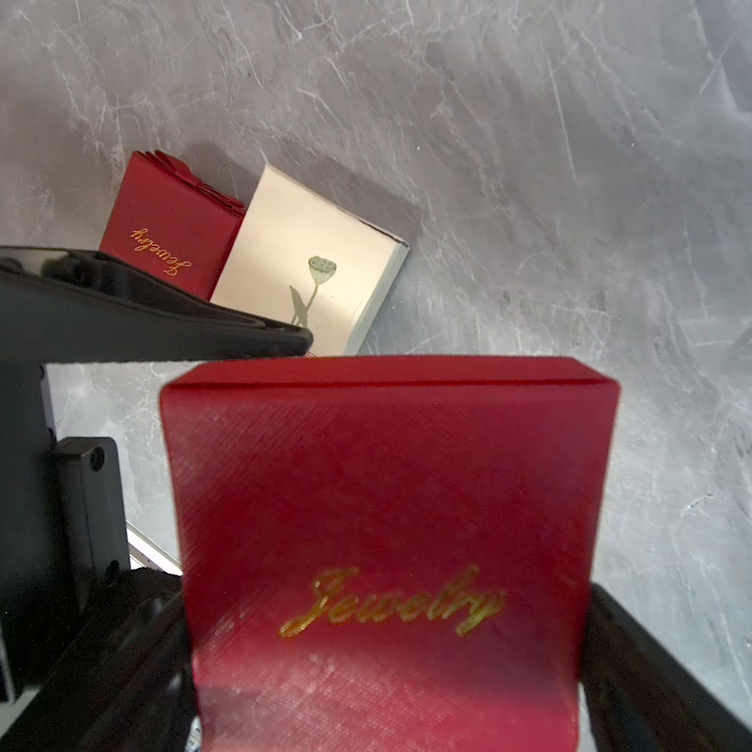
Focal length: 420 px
- Were the wrist camera rolled upside down about its lens axis, would the red pouch show up to the right or left of the cream booklet?
A) right B) left
- A
- If this image were projected onto a thin screen and watched from in front of the screen, would the red pouch appear to the right or left of the cream booklet?
A) left B) right
- A
